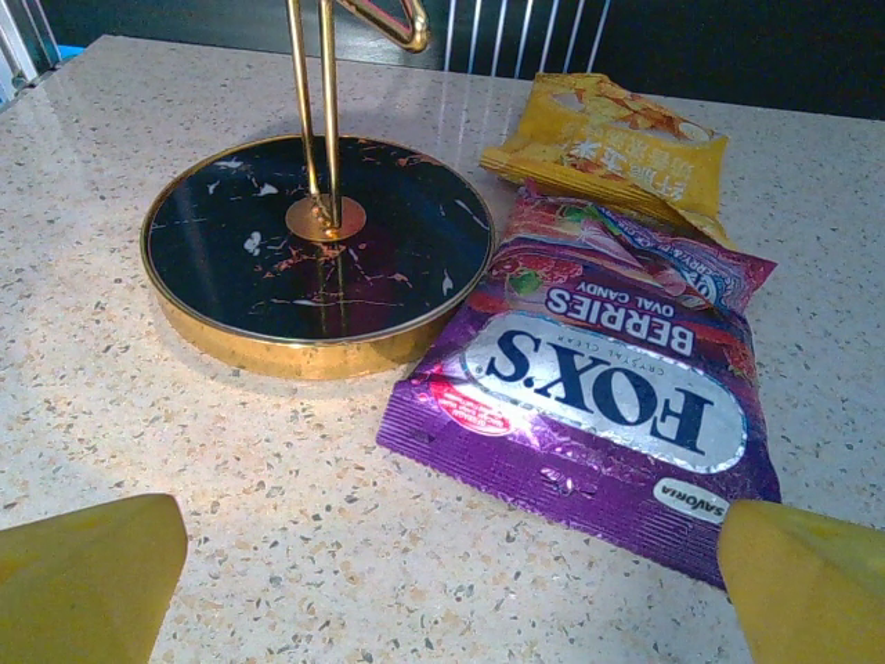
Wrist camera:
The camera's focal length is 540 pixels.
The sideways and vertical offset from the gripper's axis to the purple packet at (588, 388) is 46 millimetres to the right and 26 millimetres down.
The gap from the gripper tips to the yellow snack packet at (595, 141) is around 274 millimetres.
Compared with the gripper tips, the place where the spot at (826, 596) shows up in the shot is lower.
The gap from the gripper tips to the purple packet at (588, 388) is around 100 millimetres.
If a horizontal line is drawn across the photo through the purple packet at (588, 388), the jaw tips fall below it.
